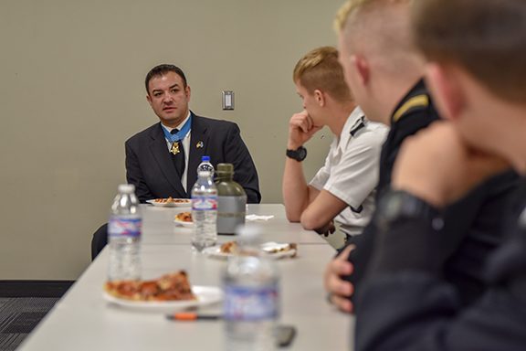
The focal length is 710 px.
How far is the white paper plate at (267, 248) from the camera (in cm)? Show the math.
Opposite edges: (201, 251), (297, 251)
Physical size ≈ 30.4 cm
Size in pixels = 297 - 201 = 96 px
Distance from the camera = focal length * physical size / size in pixels = 710 * 30.4 / 96 = 224.8 cm
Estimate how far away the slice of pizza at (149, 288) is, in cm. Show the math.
Opposite edges: (108, 293), (189, 282)
Physical size ≈ 19.0 cm
Size in pixels = sqrt((189 - 108)^2 + (293 - 282)^2) = 82 px
Distance from the camera = focal length * physical size / size in pixels = 710 * 19.0 / 82 = 164.5 cm
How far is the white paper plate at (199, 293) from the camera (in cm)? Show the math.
Opposite edges: (106, 301), (222, 293)
Physical size ≈ 25.9 cm
Size in pixels = sqrt((222 - 106)^2 + (301 - 293)^2) = 116 px
Distance from the camera = focal length * physical size / size in pixels = 710 * 25.9 / 116 = 158.5 cm
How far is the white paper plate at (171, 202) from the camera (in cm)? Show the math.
Opposite edges: (146, 202), (191, 201)
Physical size ≈ 24.5 cm
Size in pixels = sqrt((191 - 146)^2 + (202 - 201)^2) = 45 px
Distance from the camera = focal length * physical size / size in pixels = 710 * 24.5 / 45 = 386.6 cm
